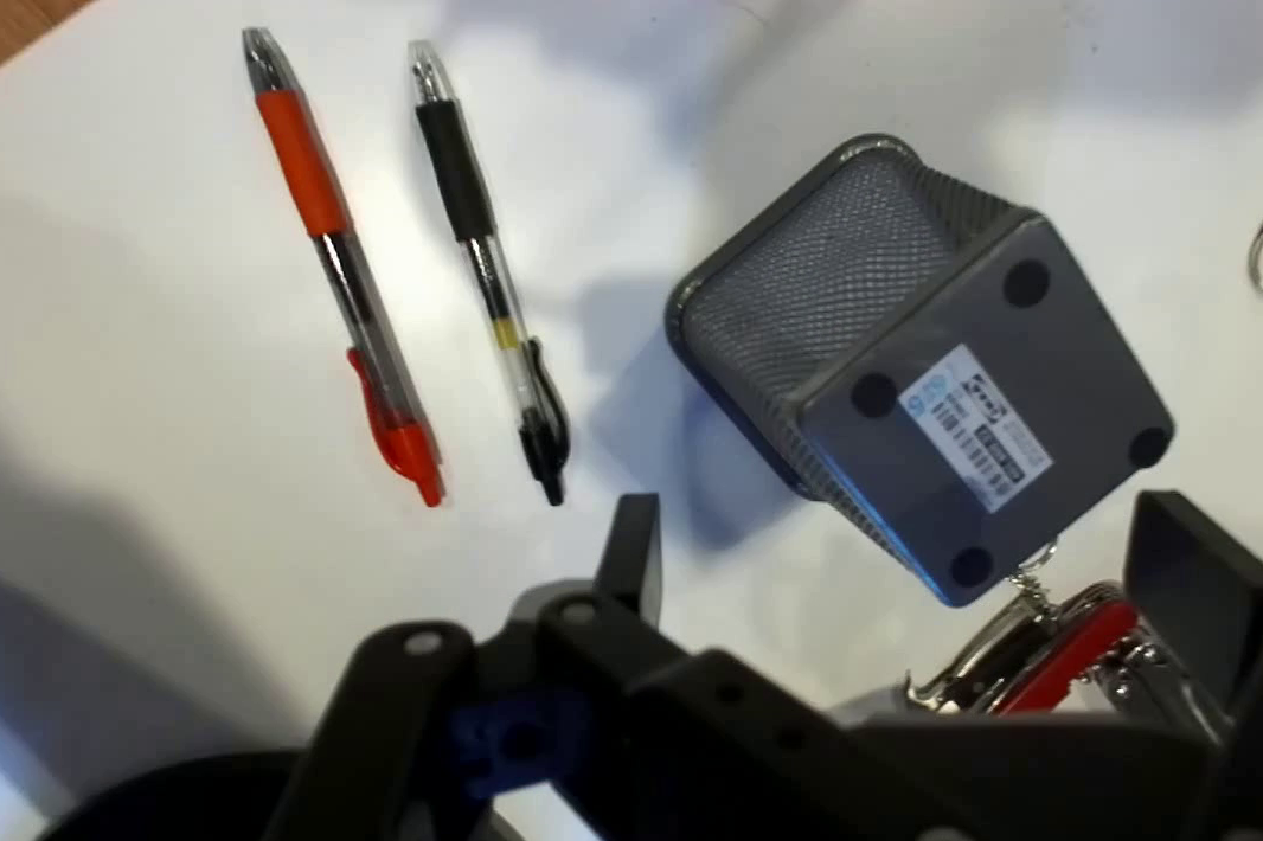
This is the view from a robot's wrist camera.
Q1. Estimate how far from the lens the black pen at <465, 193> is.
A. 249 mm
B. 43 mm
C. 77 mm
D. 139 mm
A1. A. 249 mm

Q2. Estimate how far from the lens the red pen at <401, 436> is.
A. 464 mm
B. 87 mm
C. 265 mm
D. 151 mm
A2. C. 265 mm

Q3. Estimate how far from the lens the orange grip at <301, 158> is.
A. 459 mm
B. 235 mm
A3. B. 235 mm

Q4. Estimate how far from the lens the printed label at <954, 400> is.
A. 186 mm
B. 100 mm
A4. A. 186 mm

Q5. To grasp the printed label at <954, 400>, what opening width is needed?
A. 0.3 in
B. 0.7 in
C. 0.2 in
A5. B. 0.7 in

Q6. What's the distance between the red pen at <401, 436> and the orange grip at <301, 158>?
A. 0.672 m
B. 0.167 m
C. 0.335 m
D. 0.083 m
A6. D. 0.083 m

